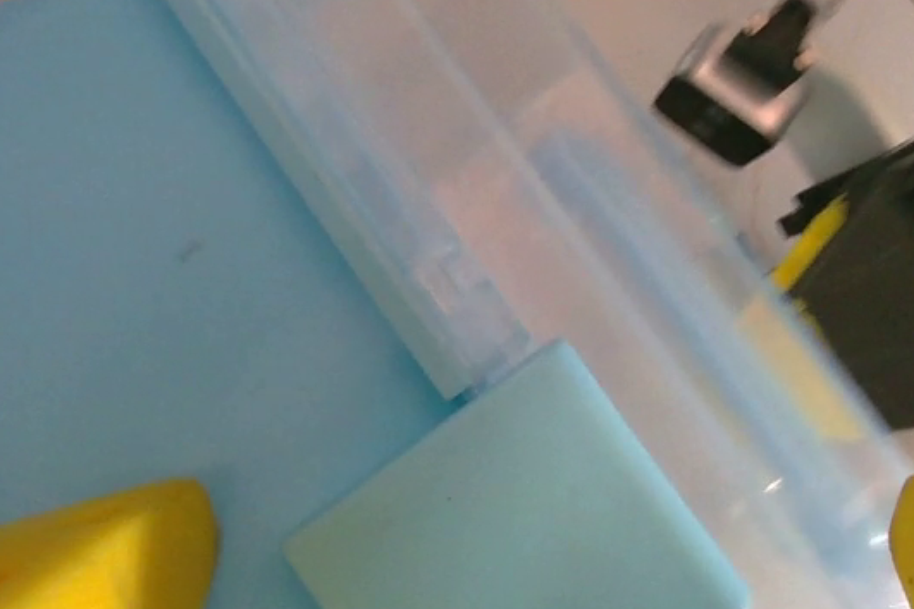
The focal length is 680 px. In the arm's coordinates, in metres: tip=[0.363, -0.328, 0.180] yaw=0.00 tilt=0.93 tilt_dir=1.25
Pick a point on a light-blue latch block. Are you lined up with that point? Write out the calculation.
Light-blue latch block: pixel (506, 539)
Spot straight below the gripper: (525, 518)
Error right in the image ≈ -0.002 m
Error up in the image ≈ -0.003 m
Image right, in the arm's axes = (cos(yaw), sin(yaw)) = (cos(0.00), sin(0.00)) = (1.000, 0.000)
Image up, in the arm's axes = (-sin(yaw), cos(yaw)) = (0.000, 1.000)
Move = error right × image right + error up × image up = -0.002 × (1.000, 0.000) + (-0.003) × (0.000, 1.000) = (-0.002, -0.003) m
New position = tip + move = (0.363, -0.328) + (-0.002, -0.003) = (0.361, -0.331) m
Distance to move = √((-0.002)² + (-0.003)²) = 0.004 m
Lined up (within 0.02 m)? 0.004 < 0.02, so yes
